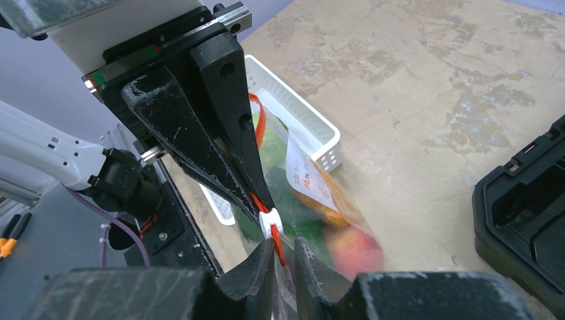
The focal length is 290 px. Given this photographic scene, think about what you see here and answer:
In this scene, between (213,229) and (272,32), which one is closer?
(213,229)

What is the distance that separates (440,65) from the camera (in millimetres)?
514

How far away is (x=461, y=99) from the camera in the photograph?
1.531ft

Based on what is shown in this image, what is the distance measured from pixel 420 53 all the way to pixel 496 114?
0.603 ft

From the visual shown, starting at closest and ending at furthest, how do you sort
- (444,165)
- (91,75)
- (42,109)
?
1. (91,75)
2. (444,165)
3. (42,109)

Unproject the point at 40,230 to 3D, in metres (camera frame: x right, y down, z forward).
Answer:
(-0.544, 0.146, 0.628)

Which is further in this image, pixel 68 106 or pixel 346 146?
pixel 68 106

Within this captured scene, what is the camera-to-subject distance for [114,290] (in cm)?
3.4

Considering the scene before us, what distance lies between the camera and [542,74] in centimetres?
44.4

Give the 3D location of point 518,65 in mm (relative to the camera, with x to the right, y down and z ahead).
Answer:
(376, -161, 466)

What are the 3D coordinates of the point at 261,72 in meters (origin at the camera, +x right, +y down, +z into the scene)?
(-0.050, -0.177, 0.560)

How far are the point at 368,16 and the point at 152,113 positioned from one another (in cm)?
65.3

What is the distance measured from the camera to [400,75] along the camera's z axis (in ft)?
1.745

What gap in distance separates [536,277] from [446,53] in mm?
416

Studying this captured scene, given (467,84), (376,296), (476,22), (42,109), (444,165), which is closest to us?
(376,296)

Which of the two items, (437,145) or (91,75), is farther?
(437,145)

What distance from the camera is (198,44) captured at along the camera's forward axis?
12.3cm

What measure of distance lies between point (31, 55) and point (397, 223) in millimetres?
727

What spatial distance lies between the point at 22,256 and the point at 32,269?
0.184 feet

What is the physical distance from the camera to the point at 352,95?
1.783ft

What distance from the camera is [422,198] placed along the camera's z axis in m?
0.409

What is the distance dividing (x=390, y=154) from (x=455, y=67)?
20.5 cm

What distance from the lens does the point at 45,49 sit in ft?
1.834
